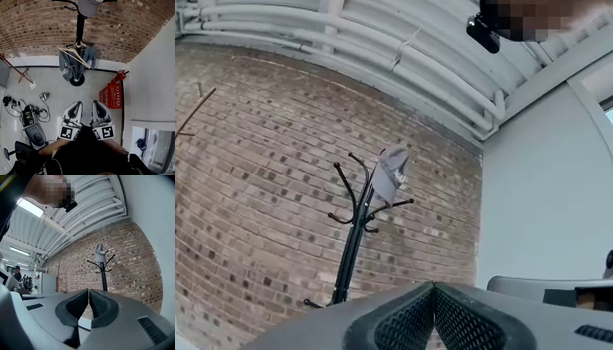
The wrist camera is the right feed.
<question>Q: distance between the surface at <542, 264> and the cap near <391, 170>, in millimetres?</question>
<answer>1023 mm</answer>
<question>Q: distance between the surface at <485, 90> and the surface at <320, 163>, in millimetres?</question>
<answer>1661 mm</answer>
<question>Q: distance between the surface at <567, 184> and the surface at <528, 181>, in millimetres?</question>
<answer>303 mm</answer>
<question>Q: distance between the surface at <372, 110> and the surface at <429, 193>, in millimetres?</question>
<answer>798 mm</answer>
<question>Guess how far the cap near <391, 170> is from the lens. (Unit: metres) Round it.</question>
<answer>0.55 m</answer>
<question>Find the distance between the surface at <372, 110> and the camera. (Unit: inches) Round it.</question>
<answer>51 in</answer>
